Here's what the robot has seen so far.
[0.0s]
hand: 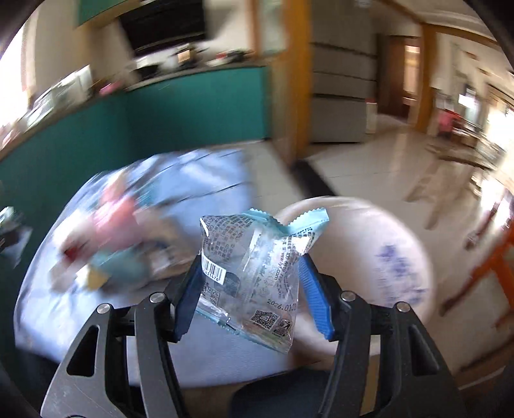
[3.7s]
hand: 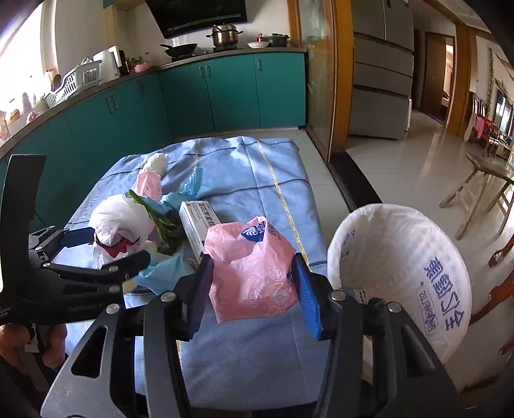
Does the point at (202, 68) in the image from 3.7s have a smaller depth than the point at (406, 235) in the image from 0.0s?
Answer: no
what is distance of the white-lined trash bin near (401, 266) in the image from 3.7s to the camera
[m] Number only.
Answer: 0.315
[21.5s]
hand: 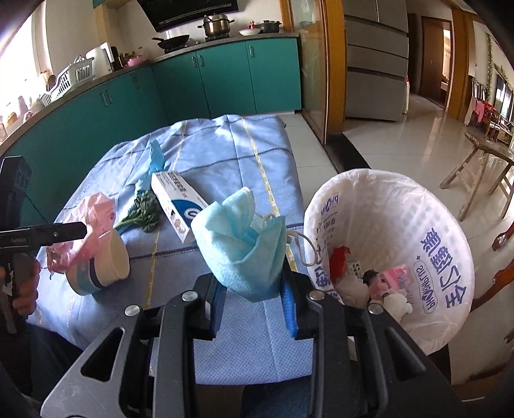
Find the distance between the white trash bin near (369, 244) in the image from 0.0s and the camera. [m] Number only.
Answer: 0.355
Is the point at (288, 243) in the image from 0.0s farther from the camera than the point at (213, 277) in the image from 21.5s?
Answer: yes
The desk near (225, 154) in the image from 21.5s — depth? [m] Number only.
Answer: 0.346
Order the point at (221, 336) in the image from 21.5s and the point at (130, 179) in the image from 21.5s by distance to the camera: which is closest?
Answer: point at (221, 336) in the image from 21.5s
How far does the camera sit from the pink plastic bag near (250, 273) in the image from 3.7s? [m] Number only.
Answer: 0.106
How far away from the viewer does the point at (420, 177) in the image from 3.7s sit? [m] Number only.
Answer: 1.111
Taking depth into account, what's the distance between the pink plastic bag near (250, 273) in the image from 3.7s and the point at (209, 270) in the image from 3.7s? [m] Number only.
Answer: 0.023
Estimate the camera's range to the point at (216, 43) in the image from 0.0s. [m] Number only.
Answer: 1.519
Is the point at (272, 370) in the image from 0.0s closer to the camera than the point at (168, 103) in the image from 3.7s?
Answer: yes
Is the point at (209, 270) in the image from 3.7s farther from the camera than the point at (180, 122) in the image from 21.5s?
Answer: no
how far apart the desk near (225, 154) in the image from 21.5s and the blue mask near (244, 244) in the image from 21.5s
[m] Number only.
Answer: 0.283
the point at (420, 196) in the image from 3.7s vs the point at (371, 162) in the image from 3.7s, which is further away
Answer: point at (371, 162) in the image from 3.7s
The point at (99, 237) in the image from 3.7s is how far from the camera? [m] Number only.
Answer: 0.156
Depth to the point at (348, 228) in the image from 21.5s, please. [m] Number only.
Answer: 0.335
